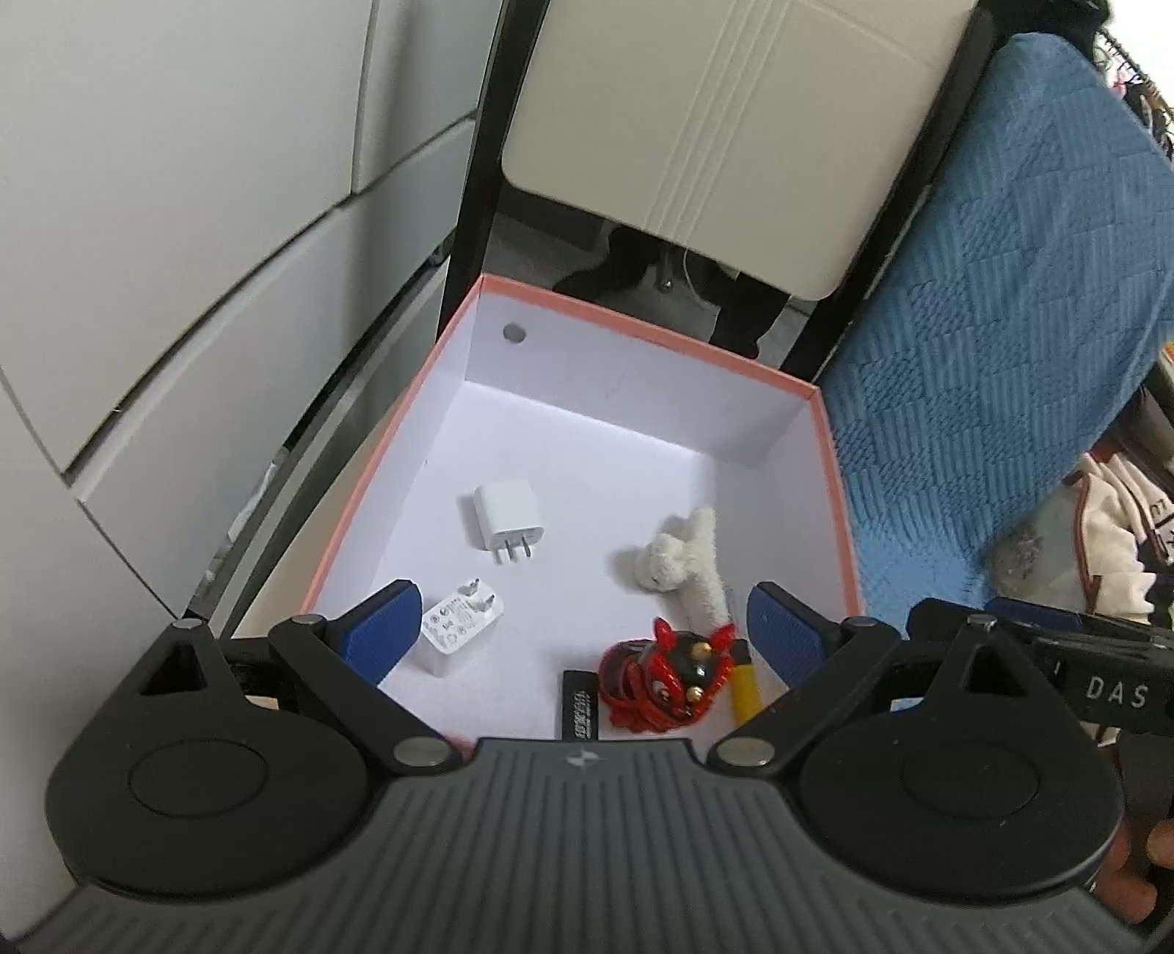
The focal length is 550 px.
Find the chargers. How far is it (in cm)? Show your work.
Position in the image: (507, 518)
Endpoints: (500, 482), (519, 559)
Apparent size = sqrt((519 - 500)^2 + (559 - 482)^2) = 79 px
Actual size: about 6.2 cm
Distance from the camera = focal length * actual size / apparent size = 550 * 6.2 / 79 = 43.2 cm
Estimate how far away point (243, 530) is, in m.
0.502
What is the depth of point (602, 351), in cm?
48.8
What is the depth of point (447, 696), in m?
0.336
